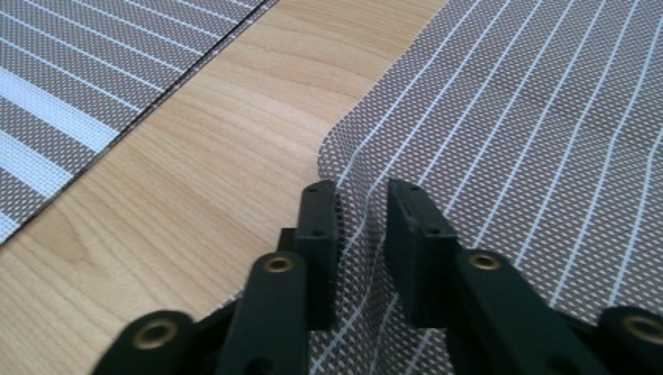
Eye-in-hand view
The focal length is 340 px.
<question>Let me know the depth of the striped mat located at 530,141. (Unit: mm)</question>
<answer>113</answer>
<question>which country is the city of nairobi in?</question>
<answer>kenya</answer>
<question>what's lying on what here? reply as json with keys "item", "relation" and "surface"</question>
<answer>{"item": "striped woven mats", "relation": "on", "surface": "wooden table"}</answer>
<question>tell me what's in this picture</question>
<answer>a black two-fingered gripper is over a rumpled grey striped fabric on a light wood surface, with another striped piece at the upper left.</answer>
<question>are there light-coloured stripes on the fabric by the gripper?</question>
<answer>yes, it has thin pale stripes running along it.</answer>
